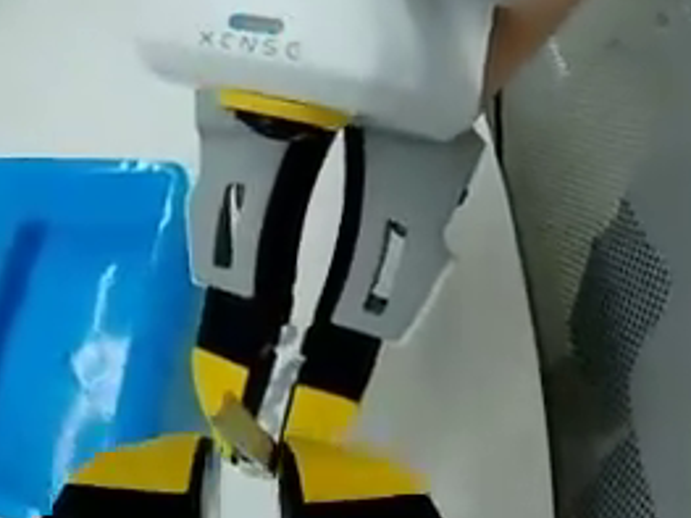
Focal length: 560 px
Query: Check: the spot at 211,56 nearer than 0.05 m to camera? Answer yes or no.
Result: No
Query: The spot at 122,174 is how far from the camera? Use a full sentence.
Result: In camera coordinates, the spot at 122,174 has a depth of 0.242 m.
Query: How far off is the spot at 122,174 from the spot at 245,177? Use a full sentence.
Result: The spot at 122,174 lies at a distance from the spot at 245,177 of about 0.113 m.
Query: How far away does the spot at 245,177 sit from the point where this was shot? Use a full sentence.
Result: The range from the camera to the spot at 245,177 is 0.159 m.
Query: hey which is further back, the spot at 405,27 or the spot at 103,361
Use a full sentence.
Result: Between the spot at 405,27 and the spot at 103,361, the one lying at greater depth is the spot at 103,361.
Query: Give me the range from the camera to the spot at 232,345. Use a full sentence.
Result: The depth at the spot at 232,345 is 0.172 m.
Query: What's the distance to the spot at 539,195 from the camera position? Use a full sentence.
Result: The distance from the camera to the spot at 539,195 comes out to 0.303 m.
